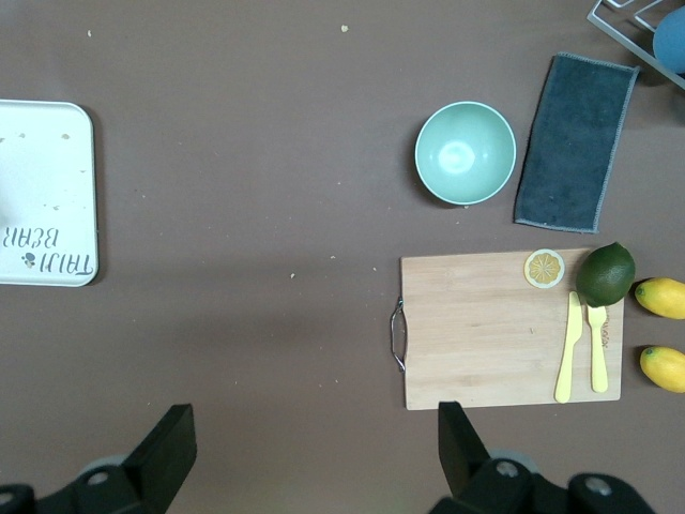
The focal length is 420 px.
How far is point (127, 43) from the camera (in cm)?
57.9
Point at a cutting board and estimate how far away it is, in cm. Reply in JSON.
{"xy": [486, 332], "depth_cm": 61.4}
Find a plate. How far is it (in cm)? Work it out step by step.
Pixel: (48, 225)
Opposite edges: (49, 102), (49, 285)
Span in pixels = 285 - 102 = 183 px
Actual span ≈ 26.8 cm
Distance = focal length × actual span / span in pixels = 420 × 26.8 / 183 = 61.5 cm
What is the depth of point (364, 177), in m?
0.60
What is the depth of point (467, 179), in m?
0.58
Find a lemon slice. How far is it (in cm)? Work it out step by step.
Pixel: (543, 268)
Opposite edges: (530, 282), (558, 254)
Span in pixels = √((558 - 530)² + (282 - 254)²) = 40 px
Actual span ≈ 5.7 cm
Distance = focal length × actual span / span in pixels = 420 × 5.7 / 40 = 59.9 cm
